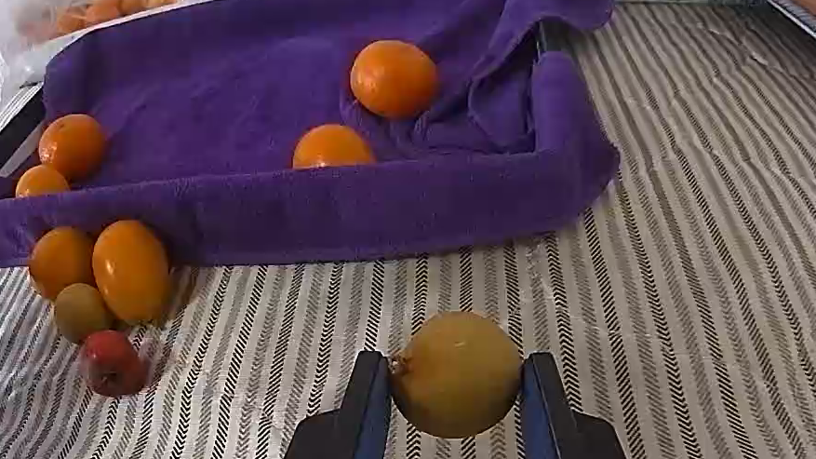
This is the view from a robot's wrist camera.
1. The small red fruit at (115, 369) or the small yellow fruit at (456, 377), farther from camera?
The small red fruit.
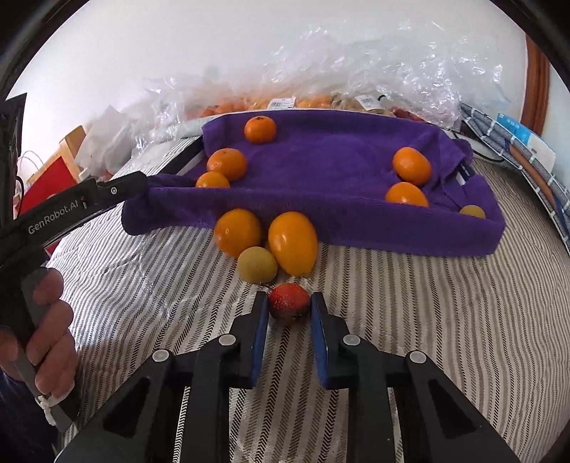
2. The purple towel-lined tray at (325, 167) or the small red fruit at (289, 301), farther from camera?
The purple towel-lined tray.
